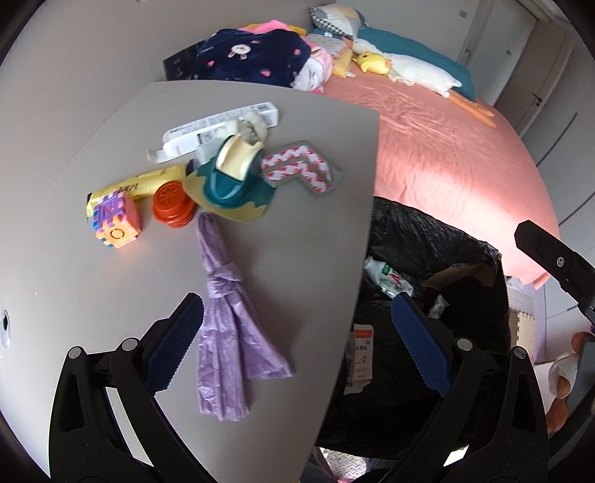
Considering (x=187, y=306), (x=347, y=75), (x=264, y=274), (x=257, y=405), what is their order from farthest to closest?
1. (x=347, y=75)
2. (x=264, y=274)
3. (x=257, y=405)
4. (x=187, y=306)

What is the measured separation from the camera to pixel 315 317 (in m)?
0.177

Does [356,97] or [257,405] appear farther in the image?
[356,97]

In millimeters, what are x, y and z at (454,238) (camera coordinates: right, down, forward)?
(275, 4, 338)

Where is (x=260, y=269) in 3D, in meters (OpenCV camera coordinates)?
(-0.032, 0.028, 0.191)

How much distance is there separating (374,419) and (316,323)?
38.1 cm

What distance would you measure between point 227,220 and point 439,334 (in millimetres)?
193

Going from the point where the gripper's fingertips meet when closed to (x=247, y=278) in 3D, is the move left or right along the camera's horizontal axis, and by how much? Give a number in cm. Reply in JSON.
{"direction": "left", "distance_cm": 4.2}

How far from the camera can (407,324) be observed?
0.088 m

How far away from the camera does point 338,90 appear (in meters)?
0.869

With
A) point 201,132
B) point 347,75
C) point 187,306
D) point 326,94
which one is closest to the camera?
point 187,306

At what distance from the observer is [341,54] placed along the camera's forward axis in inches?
40.33

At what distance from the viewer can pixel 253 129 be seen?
23.6cm

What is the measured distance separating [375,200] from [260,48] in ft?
1.417

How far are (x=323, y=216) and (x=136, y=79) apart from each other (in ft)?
1.622

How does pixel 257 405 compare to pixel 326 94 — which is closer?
pixel 257 405

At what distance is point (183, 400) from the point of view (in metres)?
0.132

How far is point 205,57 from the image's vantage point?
1.325 feet

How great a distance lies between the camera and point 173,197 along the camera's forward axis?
0.592 ft

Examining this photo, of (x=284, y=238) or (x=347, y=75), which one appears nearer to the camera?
(x=284, y=238)

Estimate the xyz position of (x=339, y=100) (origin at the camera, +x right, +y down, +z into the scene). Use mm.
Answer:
(69, -229, 333)

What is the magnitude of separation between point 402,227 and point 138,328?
393 millimetres

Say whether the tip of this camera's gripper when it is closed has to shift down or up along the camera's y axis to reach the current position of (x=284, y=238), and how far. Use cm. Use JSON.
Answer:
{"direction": "up", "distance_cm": 3.3}

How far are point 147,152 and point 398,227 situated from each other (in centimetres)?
39.4

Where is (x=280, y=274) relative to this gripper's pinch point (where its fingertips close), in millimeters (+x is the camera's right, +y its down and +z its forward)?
(-15, -3, 61)

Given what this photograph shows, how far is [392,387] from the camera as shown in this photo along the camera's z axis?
0.380 meters

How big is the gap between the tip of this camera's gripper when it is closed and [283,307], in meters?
0.054
